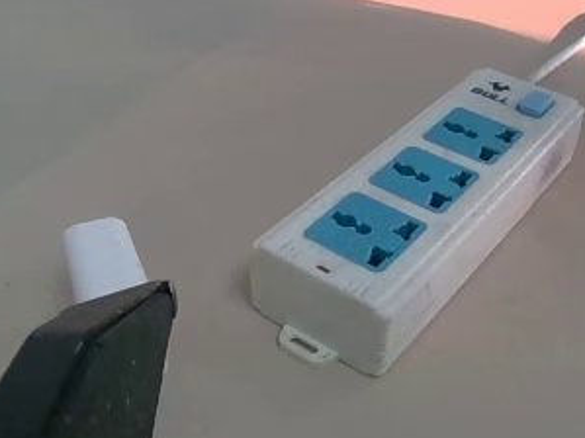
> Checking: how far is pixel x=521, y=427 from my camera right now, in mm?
242 millimeters.
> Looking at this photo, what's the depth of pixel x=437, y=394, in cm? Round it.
Somewhere near 25 centimeters.
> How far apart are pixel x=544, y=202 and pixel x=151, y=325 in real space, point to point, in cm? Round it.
Roughly 28 centimeters in a straight line.
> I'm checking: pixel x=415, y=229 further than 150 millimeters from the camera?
Yes
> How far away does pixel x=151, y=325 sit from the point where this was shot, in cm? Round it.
Around 10 centimeters.
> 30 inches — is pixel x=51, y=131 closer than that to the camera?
Yes
